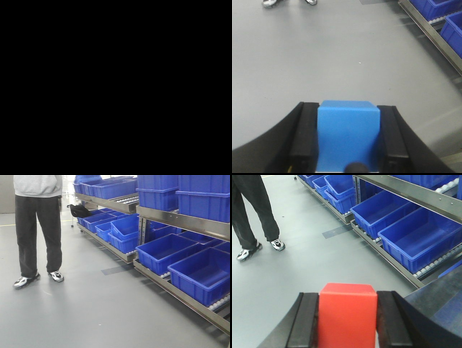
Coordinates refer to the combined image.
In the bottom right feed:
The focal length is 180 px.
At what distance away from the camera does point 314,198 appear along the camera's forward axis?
2.730m

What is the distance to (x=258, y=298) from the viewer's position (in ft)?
4.503

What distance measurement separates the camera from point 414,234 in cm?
130.1

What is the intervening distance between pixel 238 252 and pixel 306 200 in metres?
1.287

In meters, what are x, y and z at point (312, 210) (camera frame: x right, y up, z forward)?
(-0.449, 0.609, 2.425)

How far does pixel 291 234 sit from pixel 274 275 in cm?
63.7

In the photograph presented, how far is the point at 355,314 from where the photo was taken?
0.099 m

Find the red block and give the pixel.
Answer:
(347, 319)

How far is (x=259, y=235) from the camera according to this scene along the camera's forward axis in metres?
2.063

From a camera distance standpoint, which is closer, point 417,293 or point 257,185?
point 417,293

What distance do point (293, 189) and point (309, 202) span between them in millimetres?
681

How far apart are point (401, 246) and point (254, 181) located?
1235 millimetres

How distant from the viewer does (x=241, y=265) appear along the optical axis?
5.557 feet

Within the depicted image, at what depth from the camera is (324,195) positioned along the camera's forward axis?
2059mm

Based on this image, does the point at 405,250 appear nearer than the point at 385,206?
Yes

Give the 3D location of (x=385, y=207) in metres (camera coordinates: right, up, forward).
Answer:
(0.360, 0.438, 1.637)

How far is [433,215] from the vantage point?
127.2 centimetres

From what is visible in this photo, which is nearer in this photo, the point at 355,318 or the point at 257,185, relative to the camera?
the point at 355,318
